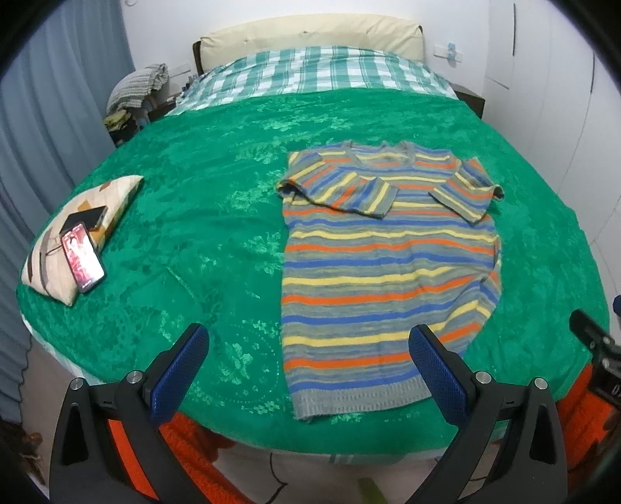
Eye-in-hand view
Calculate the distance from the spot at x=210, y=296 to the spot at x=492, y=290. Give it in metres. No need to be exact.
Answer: 0.39 metres.
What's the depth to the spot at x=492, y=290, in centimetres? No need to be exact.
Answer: 25 centimetres.
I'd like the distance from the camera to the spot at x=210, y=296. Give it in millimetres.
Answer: 303 millimetres.
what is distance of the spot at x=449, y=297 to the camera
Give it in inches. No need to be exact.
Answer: 10 inches.
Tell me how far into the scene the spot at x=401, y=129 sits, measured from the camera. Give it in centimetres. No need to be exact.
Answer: 56 centimetres.
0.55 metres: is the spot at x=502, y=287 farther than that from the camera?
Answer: Nope.
